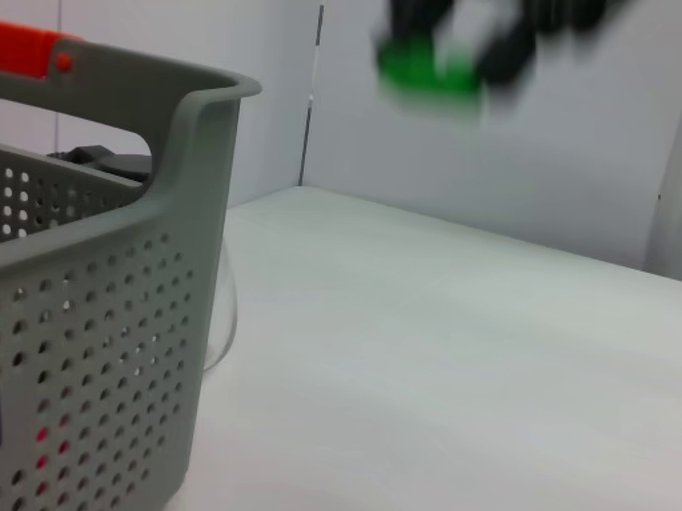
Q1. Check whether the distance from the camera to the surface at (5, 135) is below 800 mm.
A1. Yes.

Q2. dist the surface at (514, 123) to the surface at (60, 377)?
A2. Taking depth into account, the surface at (514, 123) and the surface at (60, 377) are 67.8 cm apart.

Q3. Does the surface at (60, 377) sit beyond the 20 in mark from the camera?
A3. No.

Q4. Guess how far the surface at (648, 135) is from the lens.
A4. In this image, the depth of the surface at (648, 135) is roughly 81.4 cm.

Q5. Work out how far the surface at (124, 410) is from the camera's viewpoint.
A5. Looking through the camera, the surface at (124, 410) is about 30.3 cm away.

